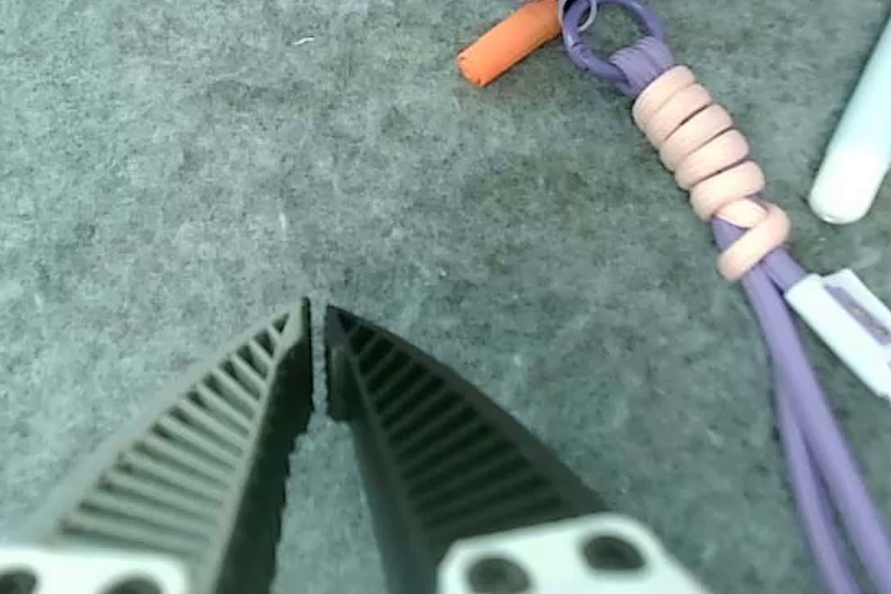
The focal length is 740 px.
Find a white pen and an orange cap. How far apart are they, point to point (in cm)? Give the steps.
White pen: at (862, 148), depth ≈ 15.9 cm
Orange cap: at (531, 25), depth ≈ 17.2 cm
Gap across the image ≈ 7.3 cm
Depth gap = 17.2 - 15.9 = 1.3 cm
Total distance = sqrt(gap across the image^2 + depth gap^2) = sqrt(7.3^2 + 1.3^2) = 7.4 cm
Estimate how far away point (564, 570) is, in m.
0.069
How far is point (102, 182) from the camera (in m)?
0.174
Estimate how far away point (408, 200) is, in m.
0.172
